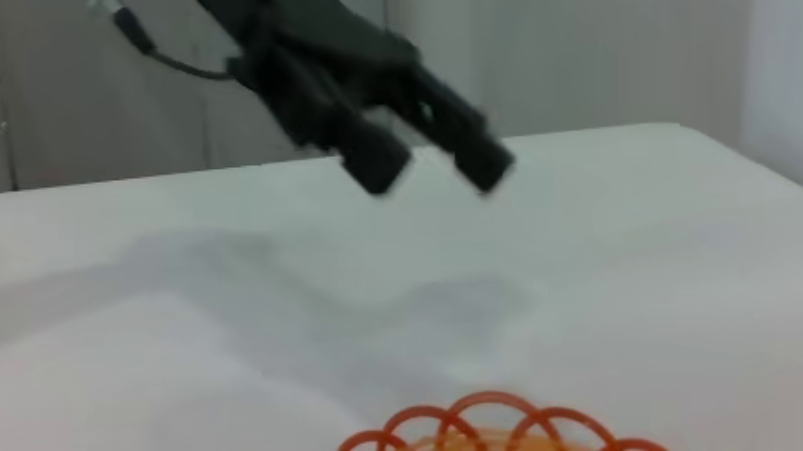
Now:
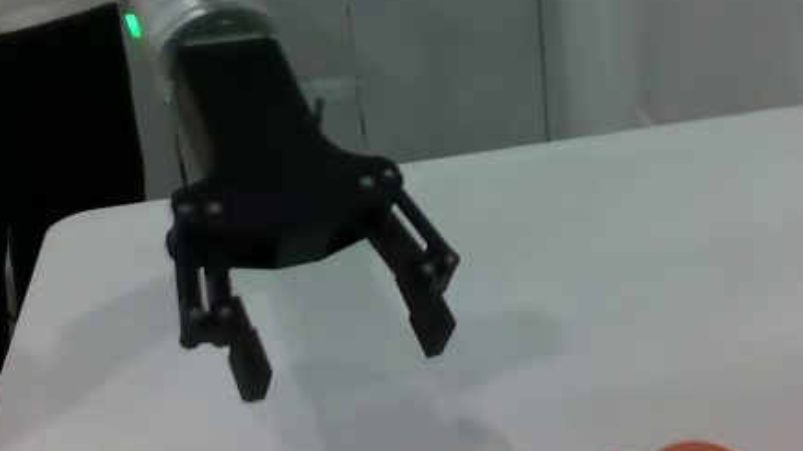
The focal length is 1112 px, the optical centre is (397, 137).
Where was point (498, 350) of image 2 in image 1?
[323, 335]
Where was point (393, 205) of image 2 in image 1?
moved
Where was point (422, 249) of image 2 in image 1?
moved
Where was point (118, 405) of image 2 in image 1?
out of view
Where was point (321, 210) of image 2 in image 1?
moved
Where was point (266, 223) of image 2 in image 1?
moved
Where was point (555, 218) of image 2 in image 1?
[387, 219]
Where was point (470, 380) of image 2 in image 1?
[294, 360]
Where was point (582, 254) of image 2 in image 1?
[411, 252]
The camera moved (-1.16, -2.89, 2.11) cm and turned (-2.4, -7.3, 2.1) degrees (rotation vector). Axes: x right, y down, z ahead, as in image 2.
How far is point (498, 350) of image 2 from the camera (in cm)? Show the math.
Same point in image 1: (323, 335)
Lens distortion: small
Corrected for the turn = (323, 335) rotated by (2.4, 7.3, -2.1) degrees = (471, 287)
Shift in y = 287 - 350 = -63 px
Pixels from centre = 287 - 137 = 150 px
Depth = (focal length * move down - pixels from centre * move ahead) / shift = (1112 * (-2.89) - 150 * 2.11) / (-63) = (-3213.68 - 316.5) / (-63) = -3530.18 / (-63) = 56.0 cm
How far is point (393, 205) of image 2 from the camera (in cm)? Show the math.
Same point in image 1: it moved, so can't triangulate
Depth ~ 42.4 cm
